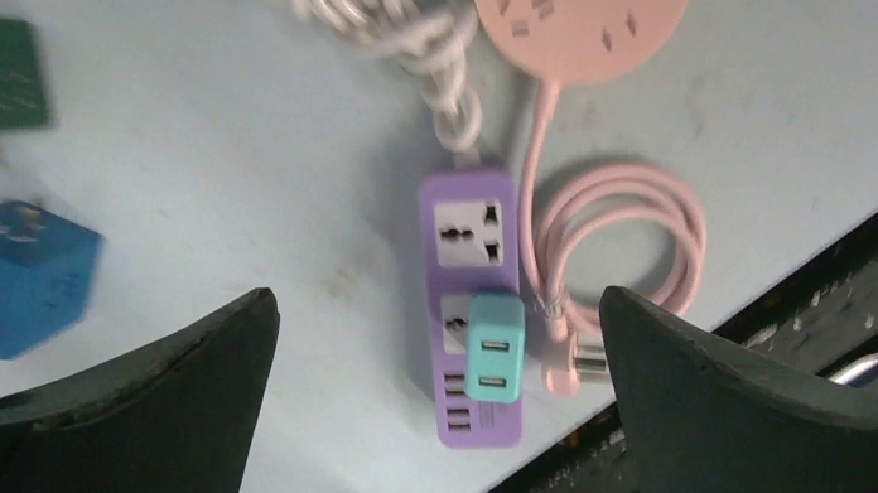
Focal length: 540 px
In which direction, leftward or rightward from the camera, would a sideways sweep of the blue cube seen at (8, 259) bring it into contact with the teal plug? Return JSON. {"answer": "rightward"}
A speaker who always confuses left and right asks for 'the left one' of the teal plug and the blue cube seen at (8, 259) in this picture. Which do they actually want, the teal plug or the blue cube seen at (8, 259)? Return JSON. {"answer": "the teal plug"}
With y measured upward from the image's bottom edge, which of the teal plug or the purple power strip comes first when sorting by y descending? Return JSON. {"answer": "the purple power strip"}
